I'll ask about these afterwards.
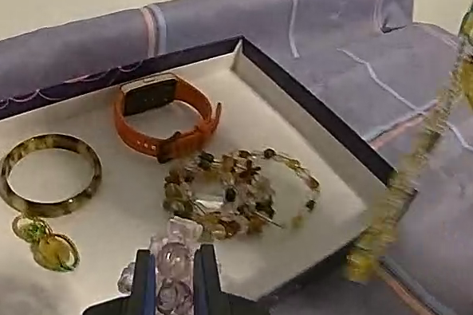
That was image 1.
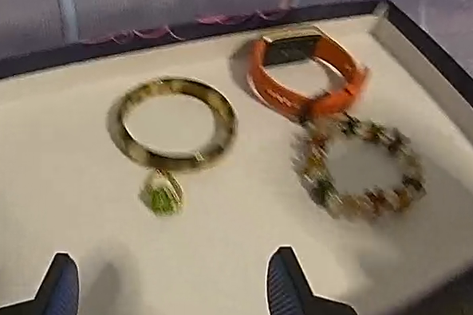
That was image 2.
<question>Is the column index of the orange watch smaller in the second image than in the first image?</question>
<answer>no</answer>
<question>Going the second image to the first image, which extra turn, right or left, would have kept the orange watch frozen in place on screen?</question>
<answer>left</answer>
